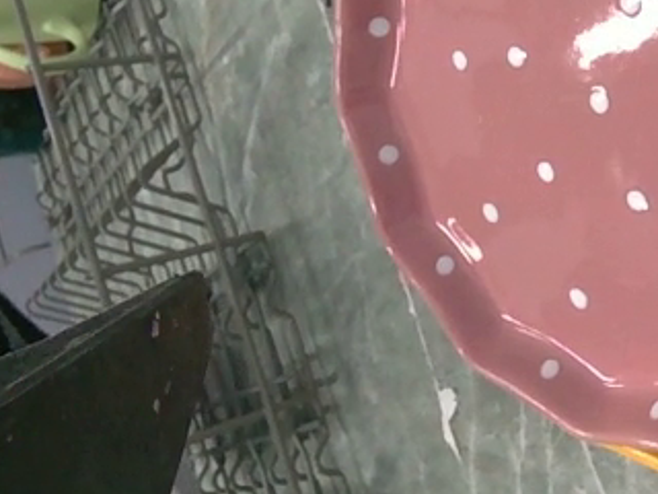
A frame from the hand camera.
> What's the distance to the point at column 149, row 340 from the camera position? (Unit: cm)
I'd say 13.2 centimeters.
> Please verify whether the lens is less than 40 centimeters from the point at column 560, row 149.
Yes.
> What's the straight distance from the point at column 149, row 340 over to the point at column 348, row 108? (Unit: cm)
18.8 centimeters
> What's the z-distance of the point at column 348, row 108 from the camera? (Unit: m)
About 0.307 meters from the camera.
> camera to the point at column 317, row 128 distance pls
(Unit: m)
About 0.423 meters from the camera.
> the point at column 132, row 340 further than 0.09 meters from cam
Yes.
